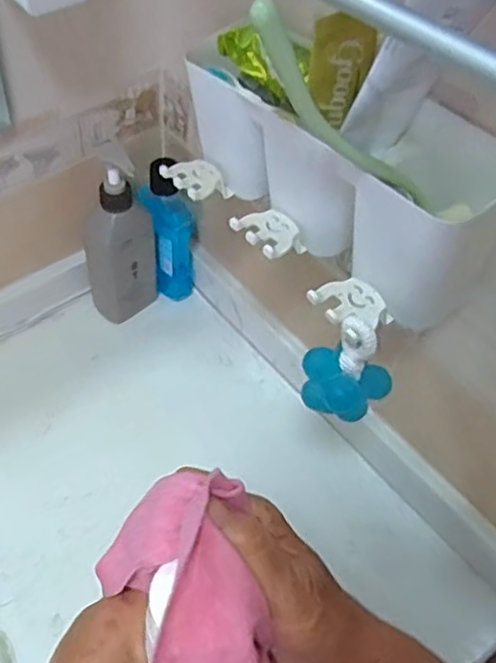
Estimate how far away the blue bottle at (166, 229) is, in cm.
72.5
